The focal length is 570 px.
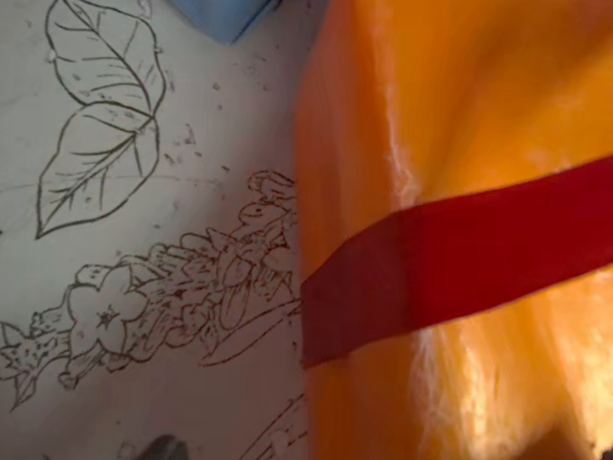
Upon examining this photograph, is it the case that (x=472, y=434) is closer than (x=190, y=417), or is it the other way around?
(x=472, y=434)

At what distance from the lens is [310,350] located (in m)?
0.157

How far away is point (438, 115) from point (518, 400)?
4.8cm

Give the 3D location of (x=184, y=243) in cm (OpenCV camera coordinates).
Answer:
(-3.2, 0.2, 16.7)

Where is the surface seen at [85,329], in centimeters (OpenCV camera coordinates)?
(-5.3, 2.2, 15.9)

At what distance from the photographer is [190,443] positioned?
0.159 metres

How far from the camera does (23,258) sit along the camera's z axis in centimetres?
15.9

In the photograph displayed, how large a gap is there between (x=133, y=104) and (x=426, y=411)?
0.120 meters

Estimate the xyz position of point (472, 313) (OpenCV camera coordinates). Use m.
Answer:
(0.027, 0.012, 0.091)

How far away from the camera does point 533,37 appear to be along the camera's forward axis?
0.356 ft

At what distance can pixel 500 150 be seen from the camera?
103 mm

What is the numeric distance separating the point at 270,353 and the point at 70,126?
3.14 inches

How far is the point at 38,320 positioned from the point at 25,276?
11 mm

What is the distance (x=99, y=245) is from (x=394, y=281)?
9.4 centimetres

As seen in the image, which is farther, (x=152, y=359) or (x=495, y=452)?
(x=152, y=359)

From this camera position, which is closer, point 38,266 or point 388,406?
point 388,406

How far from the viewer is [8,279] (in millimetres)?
158

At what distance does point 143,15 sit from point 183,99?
0.028 metres

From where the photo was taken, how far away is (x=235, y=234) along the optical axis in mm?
171

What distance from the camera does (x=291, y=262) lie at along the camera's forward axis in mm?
172

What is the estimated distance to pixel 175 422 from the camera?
15.9 cm
